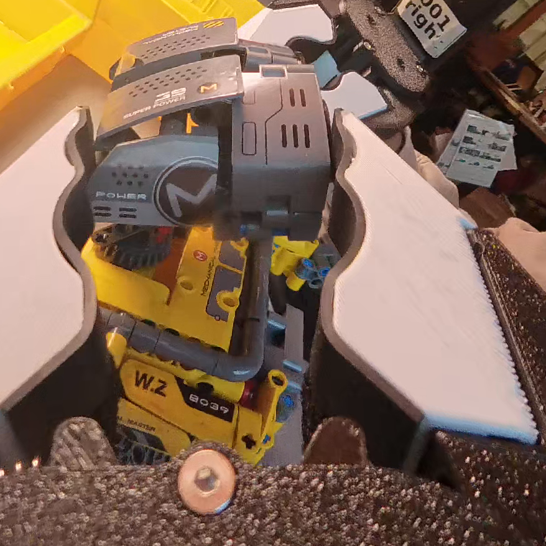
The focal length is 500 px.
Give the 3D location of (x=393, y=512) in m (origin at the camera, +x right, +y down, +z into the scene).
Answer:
(0.011, 0.022, 0.058)

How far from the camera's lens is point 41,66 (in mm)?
309

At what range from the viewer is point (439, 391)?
73 millimetres

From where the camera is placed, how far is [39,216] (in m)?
0.089

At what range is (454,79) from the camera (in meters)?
4.116

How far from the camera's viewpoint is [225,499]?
0.058 meters

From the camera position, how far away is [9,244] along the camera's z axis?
84mm

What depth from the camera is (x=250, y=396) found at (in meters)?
0.184

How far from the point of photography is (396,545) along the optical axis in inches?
2.20

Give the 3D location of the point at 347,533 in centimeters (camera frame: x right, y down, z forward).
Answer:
(0.6, 2.4, 5.6)

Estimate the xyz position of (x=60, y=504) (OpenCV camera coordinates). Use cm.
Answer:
(-2.2, 2.2, 5.5)

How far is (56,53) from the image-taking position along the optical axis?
1.064 feet
